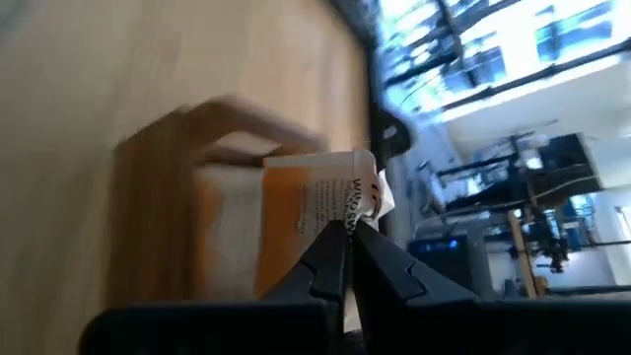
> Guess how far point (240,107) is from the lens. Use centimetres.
Estimated at 12.8 cm.
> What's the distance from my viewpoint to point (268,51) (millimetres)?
Roughly 252 mm.
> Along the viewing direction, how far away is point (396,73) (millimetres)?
3498 mm, roughly.
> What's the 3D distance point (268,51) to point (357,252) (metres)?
~0.211 m
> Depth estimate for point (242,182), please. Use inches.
The depth is 7.3 in.
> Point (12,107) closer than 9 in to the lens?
yes
